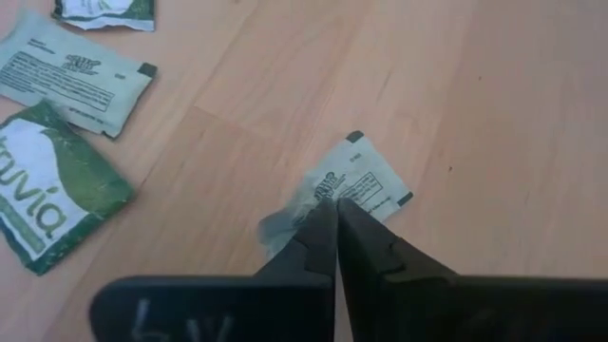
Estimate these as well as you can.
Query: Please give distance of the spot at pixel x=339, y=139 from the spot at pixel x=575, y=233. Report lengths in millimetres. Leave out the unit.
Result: 99
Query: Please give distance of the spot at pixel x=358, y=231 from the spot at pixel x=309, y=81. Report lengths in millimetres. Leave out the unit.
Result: 71
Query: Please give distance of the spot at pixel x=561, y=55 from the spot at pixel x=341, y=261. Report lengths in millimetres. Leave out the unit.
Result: 145
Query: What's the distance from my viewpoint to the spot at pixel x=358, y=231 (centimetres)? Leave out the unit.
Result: 7.9
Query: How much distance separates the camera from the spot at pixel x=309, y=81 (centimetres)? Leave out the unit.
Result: 12.6
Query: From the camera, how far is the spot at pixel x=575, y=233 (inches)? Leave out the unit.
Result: 4.7
